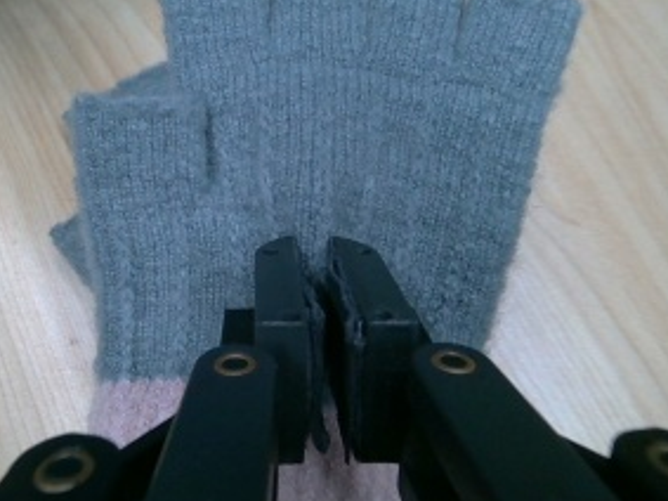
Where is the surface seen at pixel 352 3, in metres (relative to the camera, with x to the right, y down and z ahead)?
(0.004, -0.053, 0.110)

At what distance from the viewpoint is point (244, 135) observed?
0.331ft

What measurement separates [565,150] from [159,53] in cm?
17.2

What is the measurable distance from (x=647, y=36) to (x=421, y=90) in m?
0.19

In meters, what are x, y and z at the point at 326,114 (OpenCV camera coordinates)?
(-0.002, -0.028, 0.104)

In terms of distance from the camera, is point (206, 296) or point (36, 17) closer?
point (206, 296)

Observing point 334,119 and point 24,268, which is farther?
point 24,268

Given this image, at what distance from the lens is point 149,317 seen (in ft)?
0.32

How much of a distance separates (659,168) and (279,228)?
19.5 cm

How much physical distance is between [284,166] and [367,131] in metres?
0.02

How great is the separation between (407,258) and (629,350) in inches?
5.83

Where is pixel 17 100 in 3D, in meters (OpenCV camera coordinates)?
(-0.127, -0.061, 0.191)

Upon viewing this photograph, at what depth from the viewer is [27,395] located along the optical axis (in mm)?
173

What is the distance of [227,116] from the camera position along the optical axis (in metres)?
0.10

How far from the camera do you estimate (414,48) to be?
0.11 m

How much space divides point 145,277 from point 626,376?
0.628 ft

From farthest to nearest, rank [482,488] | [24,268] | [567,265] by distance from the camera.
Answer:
[567,265] > [24,268] > [482,488]

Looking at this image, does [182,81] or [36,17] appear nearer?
[182,81]

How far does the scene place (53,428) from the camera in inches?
6.81

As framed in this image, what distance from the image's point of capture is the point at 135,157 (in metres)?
0.09

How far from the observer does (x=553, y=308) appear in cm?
21.1

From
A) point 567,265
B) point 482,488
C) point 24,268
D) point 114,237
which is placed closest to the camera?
point 482,488

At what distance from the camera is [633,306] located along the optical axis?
21.6 centimetres
